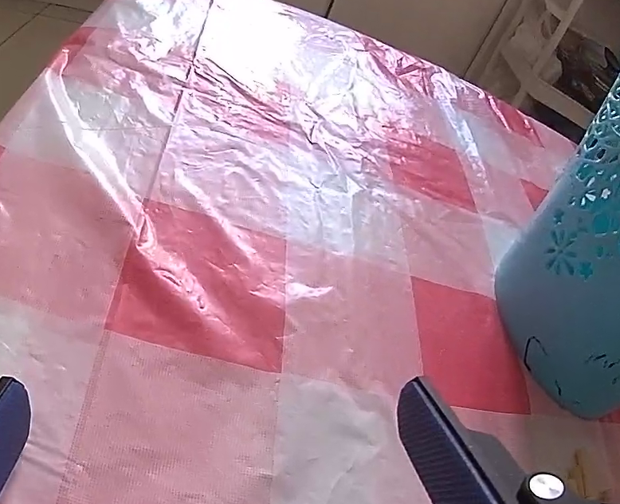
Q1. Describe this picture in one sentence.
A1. A gripper is over a table covered with a shiny, wrinkled red-and-white checked plastic cloth, with a teal container with cut-out flower patterns on the right.

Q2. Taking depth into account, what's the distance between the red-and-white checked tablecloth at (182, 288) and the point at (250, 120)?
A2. Roughly 0.104 meters.

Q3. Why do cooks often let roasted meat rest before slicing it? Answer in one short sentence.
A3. Resting helps the meat keep more of its juices when it is cut.

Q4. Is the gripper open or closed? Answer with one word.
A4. Open

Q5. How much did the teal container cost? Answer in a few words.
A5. Can't tell from the photo.

